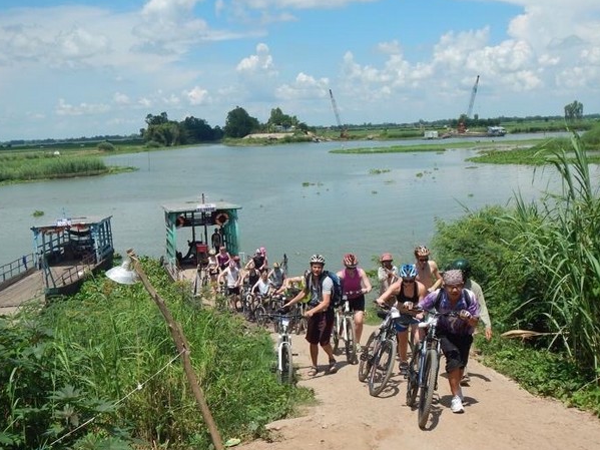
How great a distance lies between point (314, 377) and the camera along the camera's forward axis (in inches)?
317

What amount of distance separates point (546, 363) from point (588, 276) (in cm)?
112

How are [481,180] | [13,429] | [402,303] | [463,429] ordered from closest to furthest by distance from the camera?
[13,429] → [463,429] → [402,303] → [481,180]

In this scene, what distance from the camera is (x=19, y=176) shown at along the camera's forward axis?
69.0m

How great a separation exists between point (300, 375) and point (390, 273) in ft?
6.58

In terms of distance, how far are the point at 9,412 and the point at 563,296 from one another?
534 centimetres

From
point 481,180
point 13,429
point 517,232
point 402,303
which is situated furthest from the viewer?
point 481,180

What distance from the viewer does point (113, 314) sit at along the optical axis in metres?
7.86

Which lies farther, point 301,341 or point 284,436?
point 301,341

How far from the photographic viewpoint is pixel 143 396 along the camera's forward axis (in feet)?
20.3

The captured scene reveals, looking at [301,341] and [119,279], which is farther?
[301,341]

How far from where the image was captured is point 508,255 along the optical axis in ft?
30.1

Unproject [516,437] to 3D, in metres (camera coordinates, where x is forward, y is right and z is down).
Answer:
(5.47, 1.81, 1.77)

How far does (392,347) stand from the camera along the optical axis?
268 inches

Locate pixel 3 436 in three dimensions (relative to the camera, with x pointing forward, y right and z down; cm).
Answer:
(438, -197, 140)

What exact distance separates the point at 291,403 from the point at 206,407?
1.36 m

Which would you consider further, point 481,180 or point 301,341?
point 481,180

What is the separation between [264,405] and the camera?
686 centimetres

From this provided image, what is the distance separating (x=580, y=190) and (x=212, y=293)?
7815 millimetres

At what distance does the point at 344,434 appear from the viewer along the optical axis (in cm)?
573

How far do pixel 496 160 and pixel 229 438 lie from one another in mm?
57278

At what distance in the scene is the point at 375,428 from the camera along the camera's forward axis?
583cm

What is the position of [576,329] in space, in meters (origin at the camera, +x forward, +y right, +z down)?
(6.80, 2.86, 1.08)
